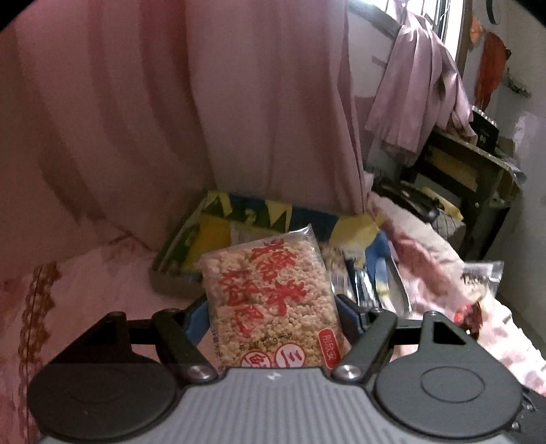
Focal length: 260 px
the rice-cake packet at (270, 301) distance to camera: 0.135 meters
distance from the rice-cake packet at (270, 301) to the spot at (316, 50): 0.390 meters
distance camera to the spot at (197, 138): 0.405 meters
foreground pick, the spot at (418, 130) vs the spot at (256, 92): the spot at (256, 92)
larger camera distance the spot at (335, 195) or the spot at (95, 115): the spot at (335, 195)
Euclidean distance the spot at (197, 138) to the spot at (247, 37): 0.196 meters
the spot at (316, 50) distance to camera: 0.322 meters
the spot at (95, 115) → the spot at (335, 195) length: 0.461 meters
